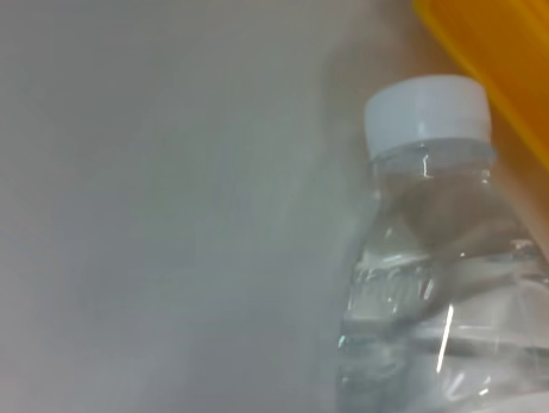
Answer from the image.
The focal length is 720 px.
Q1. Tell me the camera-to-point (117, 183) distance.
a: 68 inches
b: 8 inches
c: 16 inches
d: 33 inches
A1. b

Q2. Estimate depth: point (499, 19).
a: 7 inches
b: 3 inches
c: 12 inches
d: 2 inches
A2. a

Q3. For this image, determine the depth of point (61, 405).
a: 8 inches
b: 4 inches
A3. a

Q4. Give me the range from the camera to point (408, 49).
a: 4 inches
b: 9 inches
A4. b

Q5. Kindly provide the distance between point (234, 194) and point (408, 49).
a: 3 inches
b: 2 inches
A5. a

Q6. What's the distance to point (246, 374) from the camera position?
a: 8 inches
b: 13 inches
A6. a

